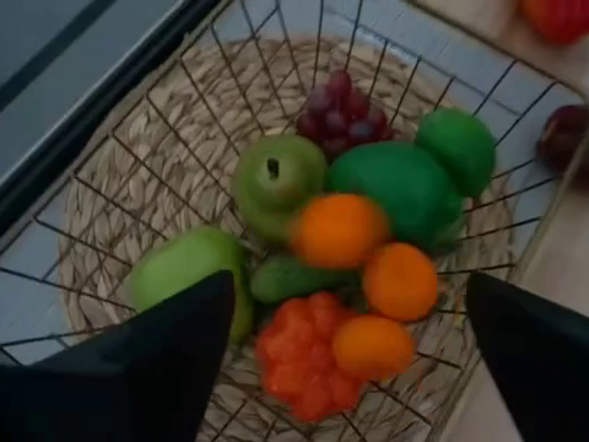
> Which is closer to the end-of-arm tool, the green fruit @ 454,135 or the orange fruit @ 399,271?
the orange fruit
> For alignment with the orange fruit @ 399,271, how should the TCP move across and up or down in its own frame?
right: 30 mm, down: 39 mm
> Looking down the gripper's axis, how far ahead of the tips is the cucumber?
approximately 138 mm
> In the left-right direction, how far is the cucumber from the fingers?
left: 35 mm
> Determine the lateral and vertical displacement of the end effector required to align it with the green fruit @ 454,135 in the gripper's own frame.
right: 74 mm, up: 22 mm
